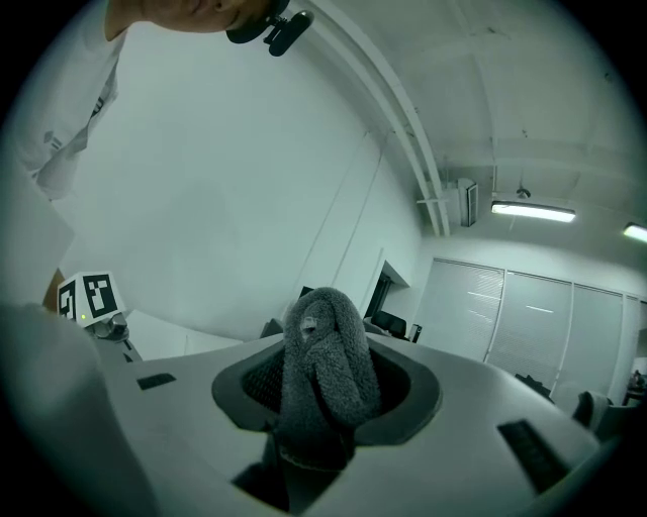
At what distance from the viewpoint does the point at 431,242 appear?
2.397 m

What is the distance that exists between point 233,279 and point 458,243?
3045mm

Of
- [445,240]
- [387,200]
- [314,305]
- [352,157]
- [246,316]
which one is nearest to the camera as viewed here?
[314,305]

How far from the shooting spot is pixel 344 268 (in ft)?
4.234

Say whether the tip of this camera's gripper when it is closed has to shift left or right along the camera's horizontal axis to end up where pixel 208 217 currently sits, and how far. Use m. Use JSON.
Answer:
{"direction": "left", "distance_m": 0.567}

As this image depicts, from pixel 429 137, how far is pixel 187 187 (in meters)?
2.673

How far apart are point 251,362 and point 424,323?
268.4cm

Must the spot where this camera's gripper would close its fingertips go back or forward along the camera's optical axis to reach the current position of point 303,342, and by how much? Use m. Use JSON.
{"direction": "back", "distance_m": 0.033}

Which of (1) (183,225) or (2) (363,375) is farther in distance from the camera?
(1) (183,225)

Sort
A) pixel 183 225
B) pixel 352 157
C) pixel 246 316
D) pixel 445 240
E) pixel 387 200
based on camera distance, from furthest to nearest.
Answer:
1. pixel 445 240
2. pixel 387 200
3. pixel 352 157
4. pixel 246 316
5. pixel 183 225

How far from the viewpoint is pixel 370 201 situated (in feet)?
4.631

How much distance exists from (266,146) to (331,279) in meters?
1.025

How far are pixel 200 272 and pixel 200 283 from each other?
2.30 inches

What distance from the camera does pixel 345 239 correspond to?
1253 mm

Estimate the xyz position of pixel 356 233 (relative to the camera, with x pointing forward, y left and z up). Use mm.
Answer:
(1333, -287, 202)

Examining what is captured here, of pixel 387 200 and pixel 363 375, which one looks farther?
pixel 387 200

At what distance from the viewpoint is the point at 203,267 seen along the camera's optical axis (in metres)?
0.660

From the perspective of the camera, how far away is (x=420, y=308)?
2139mm

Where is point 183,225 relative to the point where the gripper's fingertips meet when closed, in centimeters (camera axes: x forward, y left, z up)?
(46.8, 66.6, 20.1)

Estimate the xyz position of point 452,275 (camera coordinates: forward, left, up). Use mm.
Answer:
(1984, -2015, -294)

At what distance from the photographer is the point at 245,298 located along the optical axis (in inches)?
32.08

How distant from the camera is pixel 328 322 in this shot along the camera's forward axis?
0.081 meters

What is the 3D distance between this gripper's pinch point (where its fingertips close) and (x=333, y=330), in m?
0.033

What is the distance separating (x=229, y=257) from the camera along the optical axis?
741mm

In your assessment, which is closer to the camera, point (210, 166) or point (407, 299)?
point (210, 166)

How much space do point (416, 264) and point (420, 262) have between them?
8.4 centimetres

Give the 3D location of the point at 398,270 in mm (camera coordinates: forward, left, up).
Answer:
(1996, -1037, -189)
